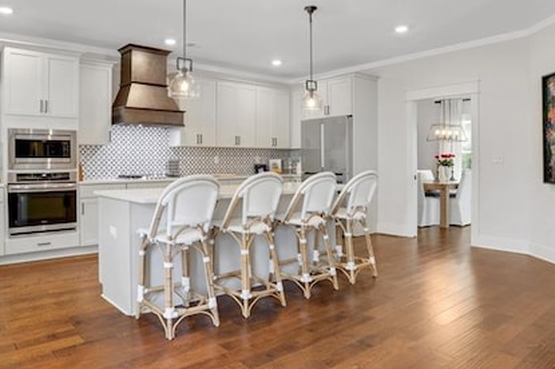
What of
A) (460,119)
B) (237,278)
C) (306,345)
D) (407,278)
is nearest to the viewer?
(306,345)

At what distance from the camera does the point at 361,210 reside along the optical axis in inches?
164

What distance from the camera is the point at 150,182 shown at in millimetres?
5375

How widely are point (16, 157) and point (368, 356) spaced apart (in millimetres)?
3972

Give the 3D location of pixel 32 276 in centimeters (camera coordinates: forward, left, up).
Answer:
(399, 235, -88)

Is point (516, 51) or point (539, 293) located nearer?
point (539, 293)

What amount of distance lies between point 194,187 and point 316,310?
136 centimetres

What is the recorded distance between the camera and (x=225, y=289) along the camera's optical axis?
3.27 m

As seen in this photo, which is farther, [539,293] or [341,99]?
[341,99]

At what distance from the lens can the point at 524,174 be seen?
540 cm

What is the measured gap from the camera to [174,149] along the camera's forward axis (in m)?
6.35

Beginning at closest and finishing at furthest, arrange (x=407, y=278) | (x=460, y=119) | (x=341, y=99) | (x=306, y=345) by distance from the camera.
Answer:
1. (x=306, y=345)
2. (x=407, y=278)
3. (x=341, y=99)
4. (x=460, y=119)

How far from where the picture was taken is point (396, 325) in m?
3.09

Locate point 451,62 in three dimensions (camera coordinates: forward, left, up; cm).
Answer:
(592, -222, 159)

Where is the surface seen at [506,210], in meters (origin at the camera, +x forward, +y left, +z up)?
(5.59, -2.67, -0.30)

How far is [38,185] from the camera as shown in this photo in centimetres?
452

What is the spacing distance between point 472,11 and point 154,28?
327cm

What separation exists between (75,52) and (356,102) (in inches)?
151

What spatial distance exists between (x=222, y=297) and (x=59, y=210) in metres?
2.37

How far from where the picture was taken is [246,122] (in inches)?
272

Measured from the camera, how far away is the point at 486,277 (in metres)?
4.37

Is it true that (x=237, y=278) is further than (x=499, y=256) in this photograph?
No

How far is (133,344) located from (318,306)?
1.43m
